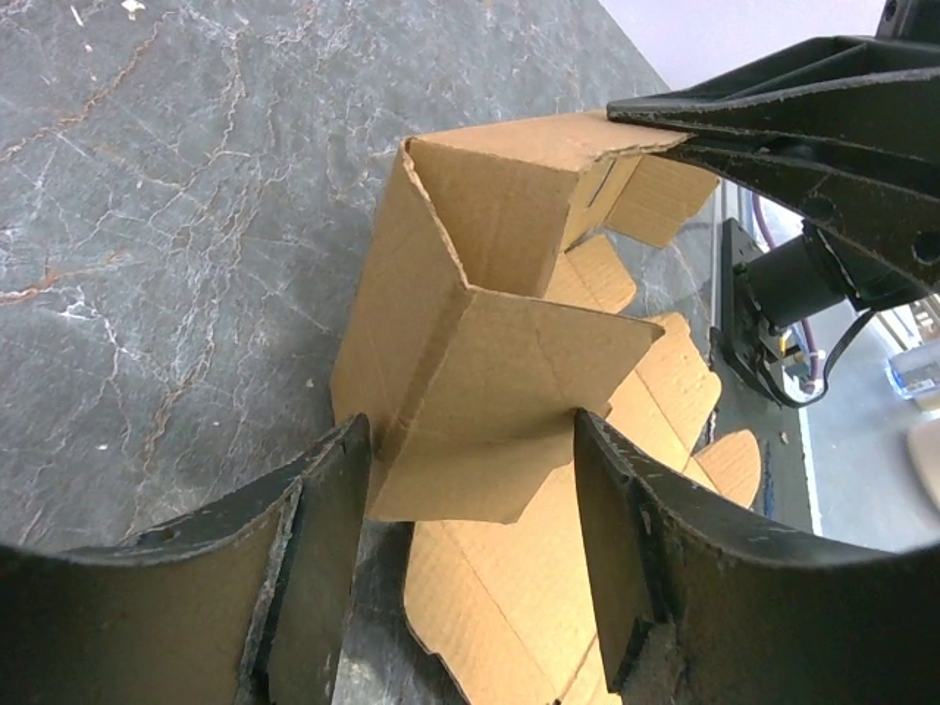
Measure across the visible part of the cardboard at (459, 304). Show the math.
True span ≈ 7.8 cm
Edges: (362, 272), (637, 363)
Span in the image = √((637 − 362)² + (363 − 272)²) = 290 px
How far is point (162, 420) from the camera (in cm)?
15.8
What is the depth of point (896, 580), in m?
0.040
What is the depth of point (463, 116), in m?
0.325
